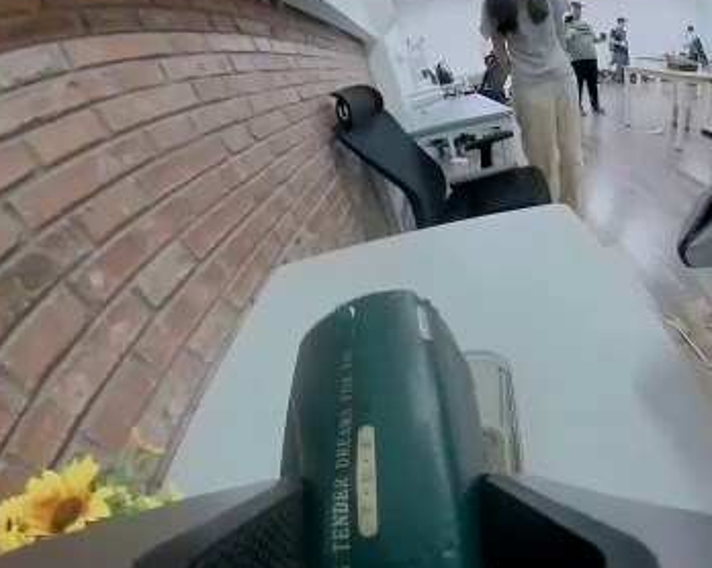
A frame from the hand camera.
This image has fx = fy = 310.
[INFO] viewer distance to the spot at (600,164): 213.5 centimetres
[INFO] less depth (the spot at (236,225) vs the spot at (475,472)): the spot at (475,472)
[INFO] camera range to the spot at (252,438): 32.3 centimetres
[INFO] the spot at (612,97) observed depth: 389.3 centimetres
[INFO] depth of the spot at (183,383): 39.6 centimetres
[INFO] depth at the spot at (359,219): 129.5 centimetres
